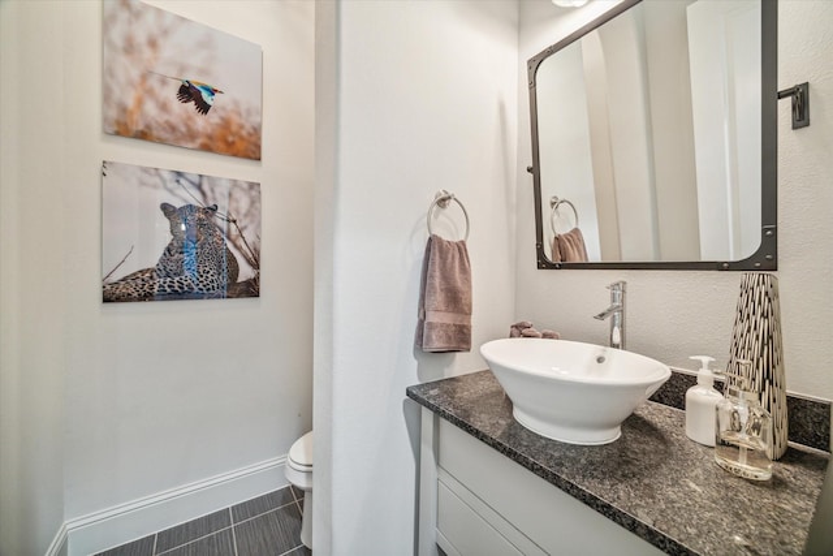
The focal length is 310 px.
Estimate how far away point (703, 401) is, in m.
0.70
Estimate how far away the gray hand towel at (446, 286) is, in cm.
103.1
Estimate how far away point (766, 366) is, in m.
0.64
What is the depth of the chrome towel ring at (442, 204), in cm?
108.4
